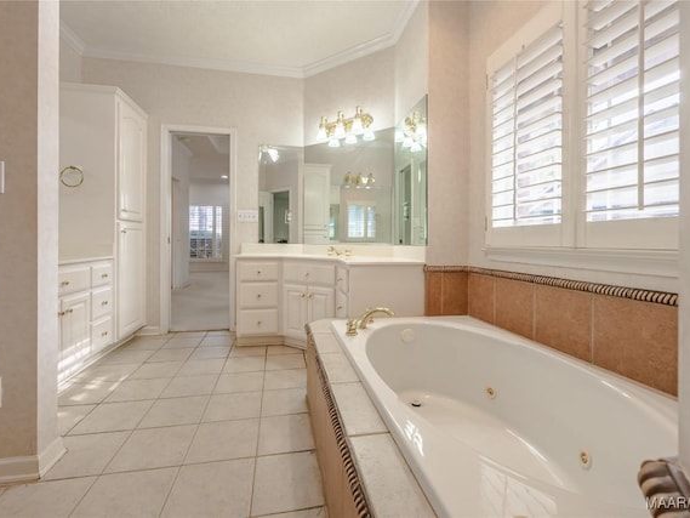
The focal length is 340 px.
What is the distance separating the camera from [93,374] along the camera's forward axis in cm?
229

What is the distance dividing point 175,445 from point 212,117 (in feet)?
9.72

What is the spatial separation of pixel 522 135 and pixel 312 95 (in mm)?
2370

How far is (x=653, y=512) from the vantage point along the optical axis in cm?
37

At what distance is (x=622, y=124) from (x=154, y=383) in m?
2.71

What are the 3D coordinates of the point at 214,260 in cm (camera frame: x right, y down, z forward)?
(-334, 3, 847)

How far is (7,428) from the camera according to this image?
4.12 ft

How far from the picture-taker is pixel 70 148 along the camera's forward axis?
2.54 metres

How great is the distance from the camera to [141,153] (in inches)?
122

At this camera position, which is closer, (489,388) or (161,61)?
(489,388)

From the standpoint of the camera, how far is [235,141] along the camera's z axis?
3364 millimetres

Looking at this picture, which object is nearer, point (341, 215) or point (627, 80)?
point (627, 80)

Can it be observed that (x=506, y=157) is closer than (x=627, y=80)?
No

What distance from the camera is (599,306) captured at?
130 cm

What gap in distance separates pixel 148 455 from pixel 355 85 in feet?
10.4

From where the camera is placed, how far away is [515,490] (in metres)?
0.62

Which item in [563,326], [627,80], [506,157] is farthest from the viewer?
[506,157]

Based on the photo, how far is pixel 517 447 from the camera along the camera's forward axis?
4.40ft

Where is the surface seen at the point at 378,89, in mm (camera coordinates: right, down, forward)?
(299, -1521, 3025)

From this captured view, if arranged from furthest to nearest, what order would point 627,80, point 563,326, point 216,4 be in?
point 216,4
point 563,326
point 627,80

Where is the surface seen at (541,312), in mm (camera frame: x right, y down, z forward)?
(902, 245, 1577)

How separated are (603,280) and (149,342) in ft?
10.9

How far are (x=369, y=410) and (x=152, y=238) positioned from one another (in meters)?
3.07
